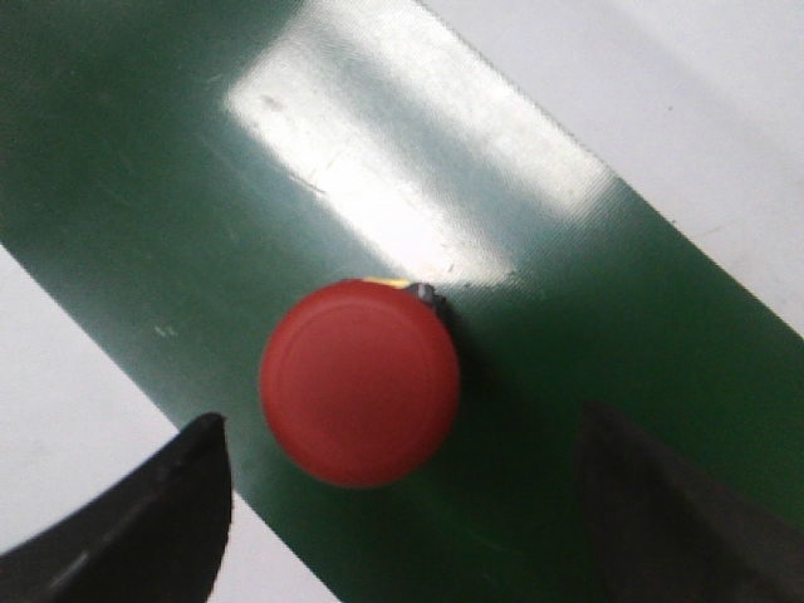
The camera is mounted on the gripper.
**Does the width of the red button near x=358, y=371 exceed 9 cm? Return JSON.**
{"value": false}

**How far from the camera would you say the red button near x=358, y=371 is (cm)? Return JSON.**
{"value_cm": 11.8}

